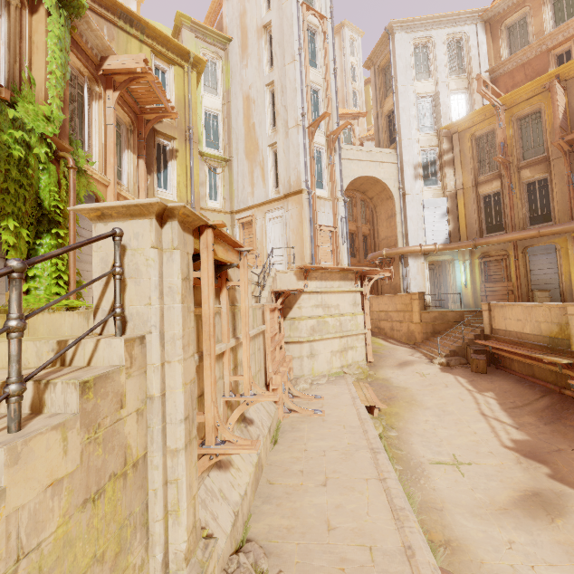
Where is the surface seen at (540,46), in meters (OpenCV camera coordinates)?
(15.38, -14.56, 17.54)

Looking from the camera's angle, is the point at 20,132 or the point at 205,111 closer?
the point at 20,132

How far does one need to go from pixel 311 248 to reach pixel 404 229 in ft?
26.3

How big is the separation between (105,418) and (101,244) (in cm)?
162

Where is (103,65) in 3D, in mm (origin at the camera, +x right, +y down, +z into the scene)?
(-6346, -7667, 9987)

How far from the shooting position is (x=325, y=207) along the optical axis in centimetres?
1732

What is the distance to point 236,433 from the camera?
5.78 meters

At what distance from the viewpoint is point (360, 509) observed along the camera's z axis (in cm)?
495

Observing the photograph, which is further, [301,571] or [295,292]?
[295,292]

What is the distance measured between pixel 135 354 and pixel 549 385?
12.9 meters

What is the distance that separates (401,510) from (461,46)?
2789cm

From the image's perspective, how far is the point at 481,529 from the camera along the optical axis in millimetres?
5891

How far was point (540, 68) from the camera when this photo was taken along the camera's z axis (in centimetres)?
1767

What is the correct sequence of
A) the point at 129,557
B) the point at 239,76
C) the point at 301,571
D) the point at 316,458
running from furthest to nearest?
the point at 239,76, the point at 316,458, the point at 301,571, the point at 129,557

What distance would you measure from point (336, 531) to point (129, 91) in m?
15.3

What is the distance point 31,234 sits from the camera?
6.93m

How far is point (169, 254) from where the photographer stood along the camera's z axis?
9.57ft

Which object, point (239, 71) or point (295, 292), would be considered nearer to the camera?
point (295, 292)

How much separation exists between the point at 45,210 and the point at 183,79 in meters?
11.7

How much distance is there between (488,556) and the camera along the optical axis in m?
5.37

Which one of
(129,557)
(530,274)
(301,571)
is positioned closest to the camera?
(129,557)

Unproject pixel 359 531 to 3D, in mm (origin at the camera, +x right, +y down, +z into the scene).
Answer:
(1121, 3763, 4469)

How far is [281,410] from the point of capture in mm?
8707
